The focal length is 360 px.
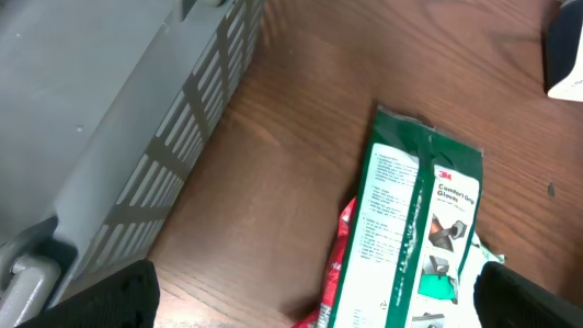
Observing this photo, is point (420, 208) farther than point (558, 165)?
No

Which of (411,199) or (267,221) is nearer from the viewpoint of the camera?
(411,199)

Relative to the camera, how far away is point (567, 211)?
0.417 m

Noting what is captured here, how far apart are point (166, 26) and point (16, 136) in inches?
10.80

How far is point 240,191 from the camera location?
383 millimetres

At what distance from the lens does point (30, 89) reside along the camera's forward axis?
1.238 feet

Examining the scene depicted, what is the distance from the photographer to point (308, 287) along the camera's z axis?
373 millimetres

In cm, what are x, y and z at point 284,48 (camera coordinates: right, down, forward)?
(-0.8, -13.5, 41.6)

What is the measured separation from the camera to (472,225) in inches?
14.43

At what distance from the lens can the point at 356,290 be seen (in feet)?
1.068

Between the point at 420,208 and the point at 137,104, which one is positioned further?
the point at 420,208

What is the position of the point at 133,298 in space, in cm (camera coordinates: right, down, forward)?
(-3.9, 3.4, 9.2)

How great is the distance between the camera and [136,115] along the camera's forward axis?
0.186m

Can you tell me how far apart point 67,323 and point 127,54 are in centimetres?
38.2

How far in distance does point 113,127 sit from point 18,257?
69mm

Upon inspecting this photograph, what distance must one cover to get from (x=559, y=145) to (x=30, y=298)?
53.6 cm

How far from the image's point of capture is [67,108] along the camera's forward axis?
37.8 centimetres
